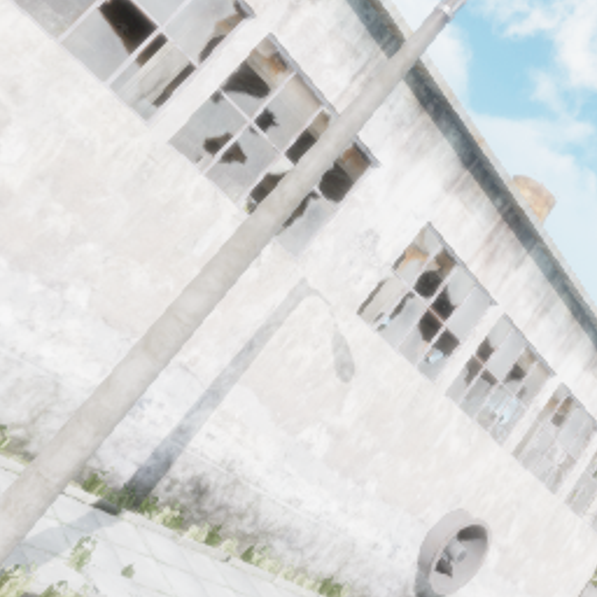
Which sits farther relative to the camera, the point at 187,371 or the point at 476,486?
the point at 476,486

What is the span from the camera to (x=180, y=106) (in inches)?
493

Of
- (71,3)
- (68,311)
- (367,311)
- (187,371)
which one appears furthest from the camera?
(71,3)

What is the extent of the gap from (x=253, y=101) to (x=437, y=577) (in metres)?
17.5

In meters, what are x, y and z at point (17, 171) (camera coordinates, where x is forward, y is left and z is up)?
(11.74, 4.05, 1.96)

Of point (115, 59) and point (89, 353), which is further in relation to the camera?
point (115, 59)

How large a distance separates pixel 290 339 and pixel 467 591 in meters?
11.6

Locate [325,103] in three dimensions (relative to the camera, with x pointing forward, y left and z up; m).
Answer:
(14.05, -0.56, 3.76)

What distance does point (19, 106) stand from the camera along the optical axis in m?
11.4

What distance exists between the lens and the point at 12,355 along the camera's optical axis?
12.9m

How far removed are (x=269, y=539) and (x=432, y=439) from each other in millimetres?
4660

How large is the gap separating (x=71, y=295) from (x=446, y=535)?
12220 mm

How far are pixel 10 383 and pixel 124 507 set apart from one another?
2971 millimetres

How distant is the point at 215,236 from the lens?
13.8m

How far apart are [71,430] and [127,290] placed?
4915mm

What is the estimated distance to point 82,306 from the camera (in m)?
13.1

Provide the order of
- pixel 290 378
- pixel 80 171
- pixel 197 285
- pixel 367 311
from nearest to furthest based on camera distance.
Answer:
pixel 197 285 → pixel 80 171 → pixel 290 378 → pixel 367 311

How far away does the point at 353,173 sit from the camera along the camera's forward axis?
18411mm

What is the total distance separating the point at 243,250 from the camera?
8.83 m

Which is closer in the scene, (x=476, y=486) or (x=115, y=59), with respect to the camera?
(x=476, y=486)

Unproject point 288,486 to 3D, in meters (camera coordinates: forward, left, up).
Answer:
(17.14, 0.07, -3.97)

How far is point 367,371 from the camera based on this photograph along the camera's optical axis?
673 inches

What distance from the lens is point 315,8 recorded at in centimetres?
1300
